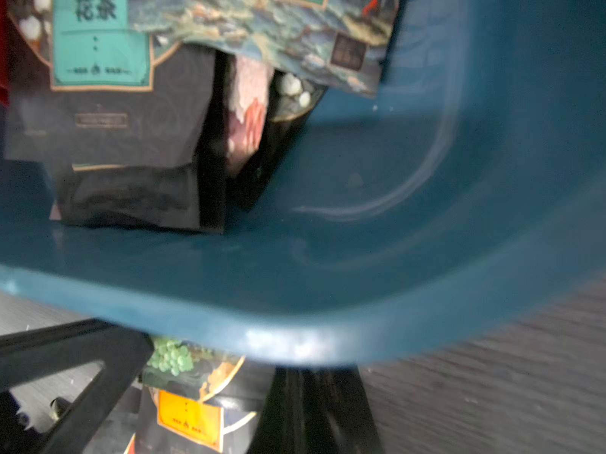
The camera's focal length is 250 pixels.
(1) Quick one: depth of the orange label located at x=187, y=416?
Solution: approx. 10.8 centimeters
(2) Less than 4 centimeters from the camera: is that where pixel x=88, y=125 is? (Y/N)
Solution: N
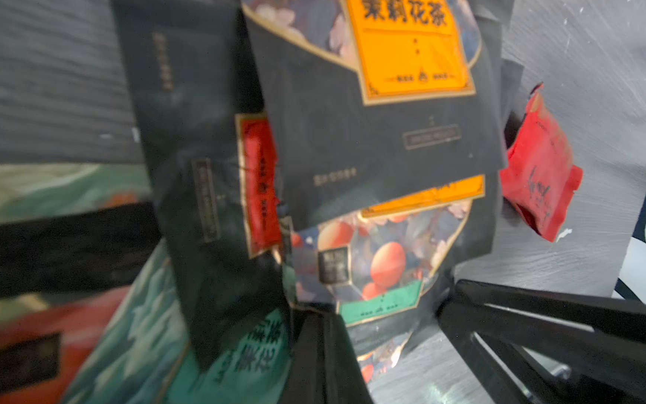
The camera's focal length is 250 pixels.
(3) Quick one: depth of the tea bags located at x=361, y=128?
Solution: approx. 6.5 centimeters
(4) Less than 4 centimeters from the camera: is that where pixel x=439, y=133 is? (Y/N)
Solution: N
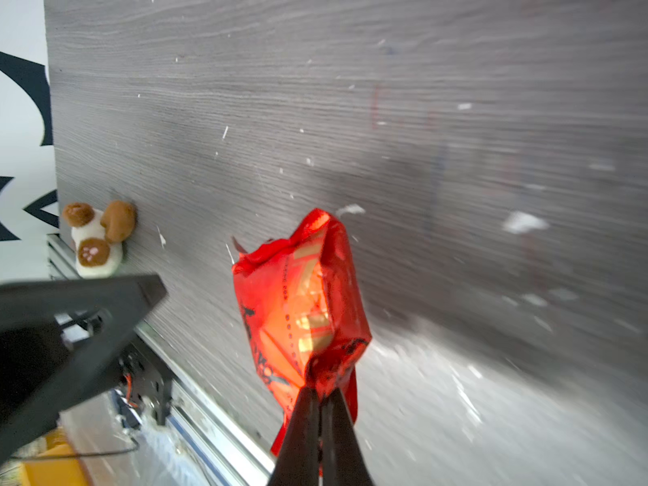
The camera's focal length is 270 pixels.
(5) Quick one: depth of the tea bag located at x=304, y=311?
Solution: approx. 8.5 centimeters
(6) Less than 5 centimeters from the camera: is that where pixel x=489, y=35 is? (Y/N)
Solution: N
